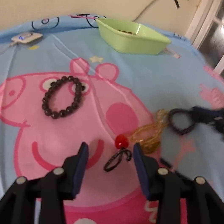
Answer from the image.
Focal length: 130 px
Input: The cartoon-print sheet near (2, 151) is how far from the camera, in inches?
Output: That's 4.0 inches.
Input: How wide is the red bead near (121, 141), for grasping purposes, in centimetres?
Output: Around 1.4 centimetres, I'd say.
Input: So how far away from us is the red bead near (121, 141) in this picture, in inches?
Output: 5.1 inches or so.
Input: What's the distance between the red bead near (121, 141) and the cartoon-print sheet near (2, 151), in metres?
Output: Roughly 0.131 metres in a straight line.
